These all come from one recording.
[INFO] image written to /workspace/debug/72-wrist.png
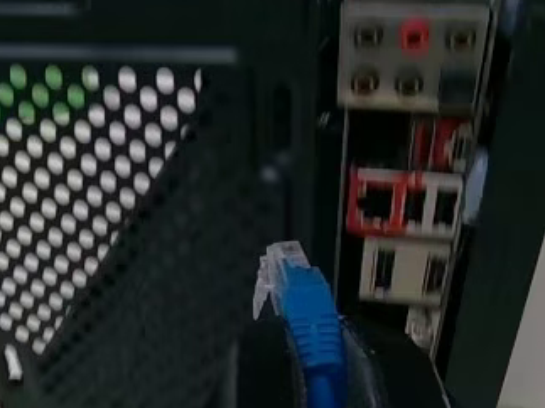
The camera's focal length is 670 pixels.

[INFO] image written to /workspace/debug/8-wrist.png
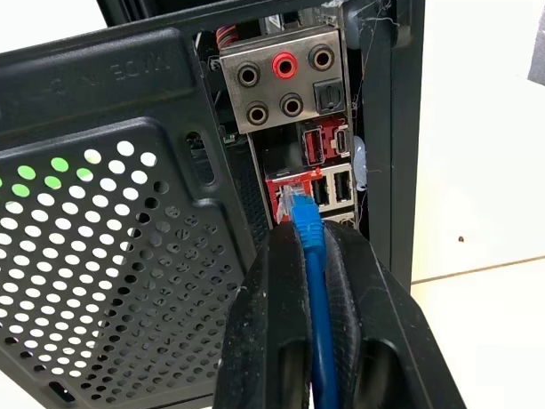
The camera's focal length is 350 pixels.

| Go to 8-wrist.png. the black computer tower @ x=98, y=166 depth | 11 centimeters |
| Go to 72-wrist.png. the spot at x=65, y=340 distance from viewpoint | 23 centimeters |
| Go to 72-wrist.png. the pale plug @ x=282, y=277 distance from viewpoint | 10 centimeters |
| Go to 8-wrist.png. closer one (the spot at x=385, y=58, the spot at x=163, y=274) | the spot at x=385, y=58 |
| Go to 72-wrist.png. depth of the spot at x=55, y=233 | 21 centimeters |
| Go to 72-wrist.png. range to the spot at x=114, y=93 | 18 centimeters |
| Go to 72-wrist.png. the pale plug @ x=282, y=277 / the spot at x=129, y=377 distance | 16 centimeters |
